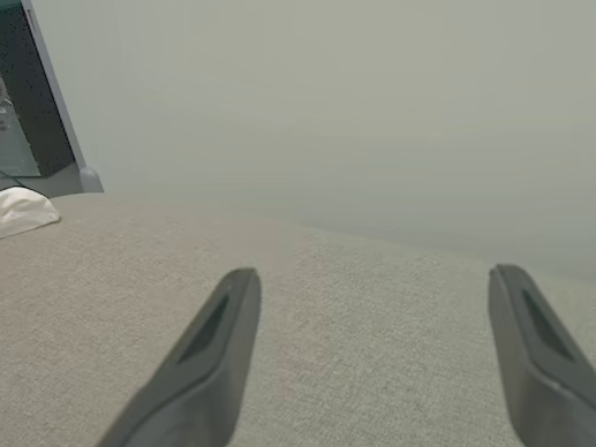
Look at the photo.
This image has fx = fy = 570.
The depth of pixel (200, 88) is 83.1 cm.
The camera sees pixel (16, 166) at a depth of 181.7 cm.
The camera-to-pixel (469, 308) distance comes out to 34.1 cm.
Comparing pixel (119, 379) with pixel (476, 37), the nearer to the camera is pixel (119, 379).
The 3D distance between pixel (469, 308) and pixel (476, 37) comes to 35.3 cm.
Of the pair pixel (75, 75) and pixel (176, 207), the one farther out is pixel (75, 75).
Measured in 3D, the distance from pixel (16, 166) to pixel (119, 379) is 169.4 cm.
